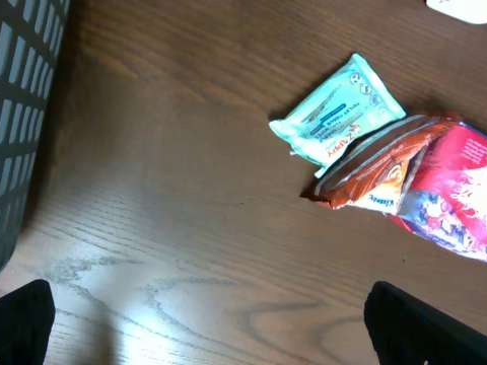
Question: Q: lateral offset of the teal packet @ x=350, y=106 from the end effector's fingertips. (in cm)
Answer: Right by 14.8cm.

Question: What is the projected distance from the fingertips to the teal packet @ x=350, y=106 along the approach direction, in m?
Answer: Approximately 0.268m.

